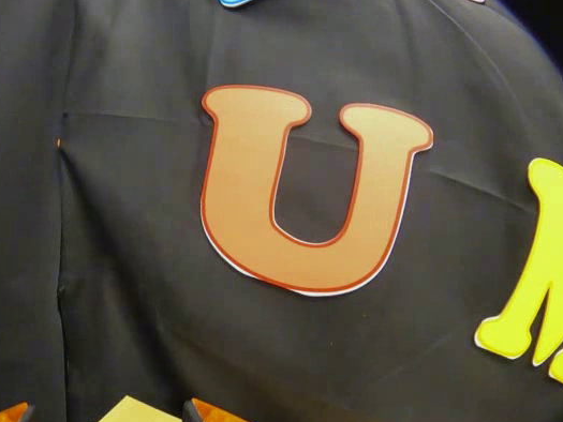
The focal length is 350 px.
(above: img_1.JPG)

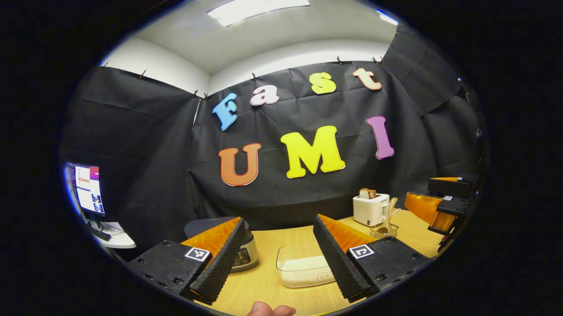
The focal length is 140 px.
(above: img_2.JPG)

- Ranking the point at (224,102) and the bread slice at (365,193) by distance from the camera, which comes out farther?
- The point at (224,102).
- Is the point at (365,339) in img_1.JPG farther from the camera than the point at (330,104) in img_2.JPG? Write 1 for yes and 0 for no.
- 0
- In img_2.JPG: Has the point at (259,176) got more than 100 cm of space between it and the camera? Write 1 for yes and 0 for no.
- 0
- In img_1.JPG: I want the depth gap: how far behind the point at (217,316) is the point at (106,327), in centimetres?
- 9.1 cm.
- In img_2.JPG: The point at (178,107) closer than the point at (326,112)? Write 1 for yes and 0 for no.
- 0
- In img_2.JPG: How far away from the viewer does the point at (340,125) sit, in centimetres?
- 70.8 cm.
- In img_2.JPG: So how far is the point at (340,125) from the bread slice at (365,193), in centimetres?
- 43.2 cm.
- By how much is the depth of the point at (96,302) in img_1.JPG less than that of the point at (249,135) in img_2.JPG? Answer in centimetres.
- 32.8 cm.
